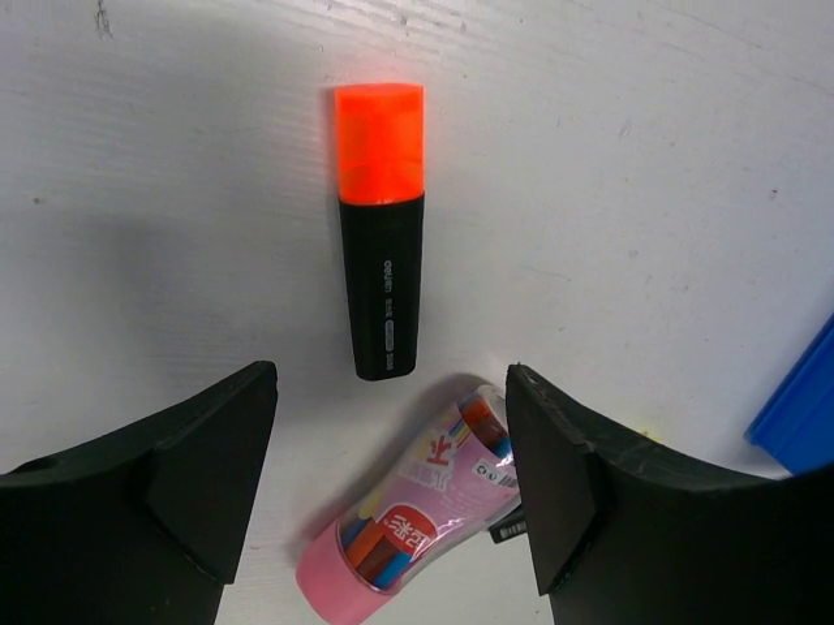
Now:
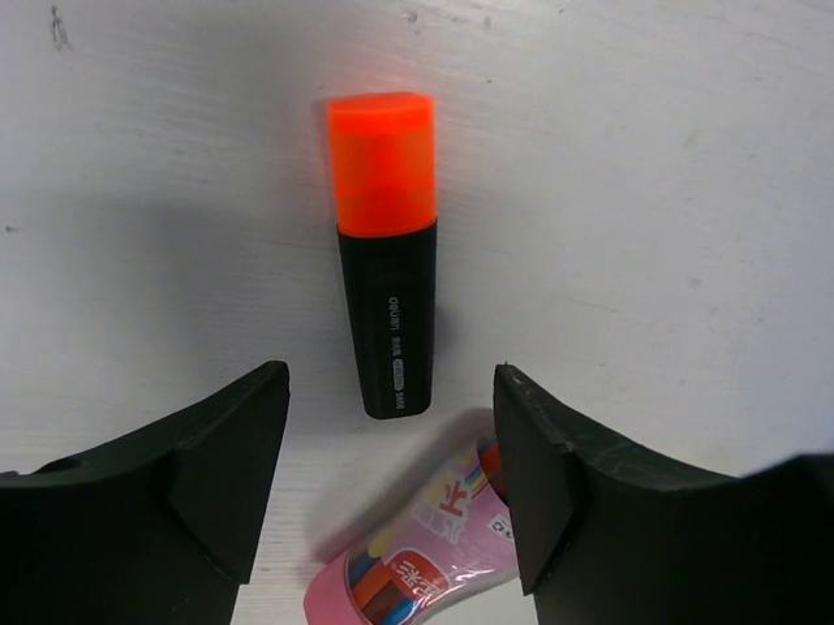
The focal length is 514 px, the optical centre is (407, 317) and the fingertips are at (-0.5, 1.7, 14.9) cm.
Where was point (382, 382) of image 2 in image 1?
[374, 343]
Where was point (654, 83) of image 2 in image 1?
[594, 82]
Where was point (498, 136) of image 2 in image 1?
[472, 123]
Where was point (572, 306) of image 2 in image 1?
[535, 275]
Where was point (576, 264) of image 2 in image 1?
[537, 237]
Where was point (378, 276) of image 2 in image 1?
[374, 241]
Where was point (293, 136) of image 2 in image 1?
[300, 118]
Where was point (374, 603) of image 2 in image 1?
[368, 561]
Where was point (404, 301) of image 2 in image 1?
[397, 265]
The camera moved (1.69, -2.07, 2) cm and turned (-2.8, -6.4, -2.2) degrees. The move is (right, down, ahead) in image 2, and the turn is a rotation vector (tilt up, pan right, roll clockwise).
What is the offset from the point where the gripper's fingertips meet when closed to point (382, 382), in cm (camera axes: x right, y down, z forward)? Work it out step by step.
Same point in image 1: (374, 343)
Lens distortion: small
Without the rotation = (374, 343) rotated by (2.8, 6.4, 2.2) degrees = (431, 318)
Shift in y = 318 - 382 = -64 px
Pixels from centre = 318 - 317 = 1 px
Depth = (focal length * move down - pixels from centre * move ahead) / shift = (514 * (-2.07) - 1 * 2) / (-64) = (-1063.98 - 2) / (-64) = -1065.98 / (-64) = 16.7 cm
Right of the camera = (x - centre x) * depth / focal length = (382 - 407) * 16.7 / 514 = -0.8 cm
Down from the camera = (y - centre y) * depth / focal length = (382 - 317) * 16.7 / 514 = 2.1 cm
Offset = (right, down, depth) - fingertips = (-0.8, 2.1, 16.7) - (-0.5, 1.7, 14.9) = (-0.3, 0.4, 1.8) cm
Would closing now pinch that exact spot? maybe
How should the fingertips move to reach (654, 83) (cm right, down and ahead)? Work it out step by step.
Same point in image 1: (594, 82)
Lens distortion: small
Without the rotation = (594, 82) rotated by (2.8, 6.4, 2.2) degrees = (678, 47)
Shift in y = 47 - 83 = -36 px
Pixels from centre = 47 - 317 = -270 px
Depth = (focal length * move down - pixels from centre * move ahead) / shift = (514 * (-2.07) - (-270) * 2) / (-36) = (-1063.98 - (-540)) / (-36) = -523.98 / (-36) = 14.6 cm
Right of the camera = (x - centre x) * depth / focal length = (654 - 407) * 14.6 / 514 = 7.0 cm
Down from the camera = (y - centre y) * depth / focal length = (83 - 317) * 14.6 / 514 = -6.6 cm
Offset = (right, down, depth) - fingertips = (7.0, -6.6, 14.6) - (-0.5, 1.7, 14.9) = (7.5, -8.3, -0.3) cm
Would closing now pinch that exact spot? no
